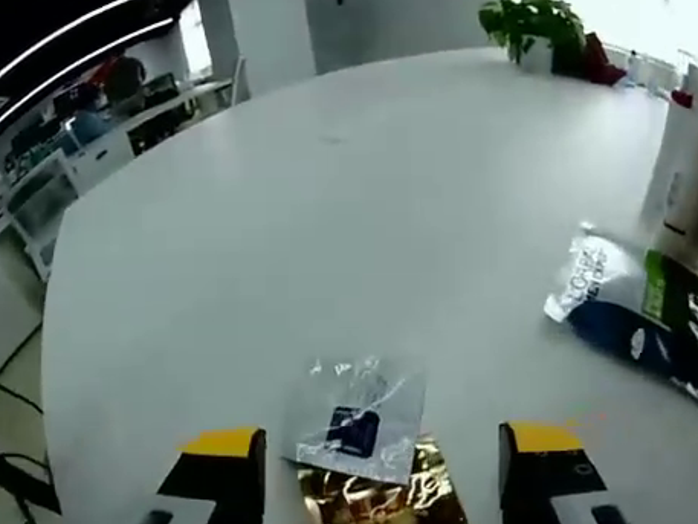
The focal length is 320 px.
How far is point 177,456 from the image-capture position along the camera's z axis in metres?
0.135

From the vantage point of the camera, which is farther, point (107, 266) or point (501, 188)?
point (107, 266)

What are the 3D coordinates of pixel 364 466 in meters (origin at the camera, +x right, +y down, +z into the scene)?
(0.005, 0.089, 0.122)

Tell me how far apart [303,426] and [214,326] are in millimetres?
98

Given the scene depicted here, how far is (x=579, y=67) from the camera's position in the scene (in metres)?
0.735

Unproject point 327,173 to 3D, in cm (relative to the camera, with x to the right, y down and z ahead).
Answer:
(-2.4, -9.5, 33.7)

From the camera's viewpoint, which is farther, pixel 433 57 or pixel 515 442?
pixel 433 57

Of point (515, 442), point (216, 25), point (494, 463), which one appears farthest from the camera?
point (216, 25)

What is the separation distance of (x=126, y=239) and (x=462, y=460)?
410 millimetres

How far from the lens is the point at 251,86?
2.301 meters

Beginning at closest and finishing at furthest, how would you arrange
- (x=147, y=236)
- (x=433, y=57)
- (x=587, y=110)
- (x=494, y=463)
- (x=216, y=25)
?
1. (x=494, y=463)
2. (x=147, y=236)
3. (x=587, y=110)
4. (x=433, y=57)
5. (x=216, y=25)

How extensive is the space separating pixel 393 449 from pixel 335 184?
250 millimetres

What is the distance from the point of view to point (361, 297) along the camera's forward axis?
7.78 inches

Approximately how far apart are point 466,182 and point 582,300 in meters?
0.158

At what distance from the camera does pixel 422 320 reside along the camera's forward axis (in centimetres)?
17.6

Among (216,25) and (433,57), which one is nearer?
(433,57)

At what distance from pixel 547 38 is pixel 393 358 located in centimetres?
107.8

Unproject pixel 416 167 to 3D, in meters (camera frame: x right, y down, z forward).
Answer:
(0.067, -0.097, 0.315)

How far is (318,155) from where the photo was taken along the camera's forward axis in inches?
14.99

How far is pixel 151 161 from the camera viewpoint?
587 millimetres

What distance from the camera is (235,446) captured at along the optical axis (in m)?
0.082

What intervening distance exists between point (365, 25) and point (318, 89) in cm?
254.8

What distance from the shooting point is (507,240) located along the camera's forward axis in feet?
0.696
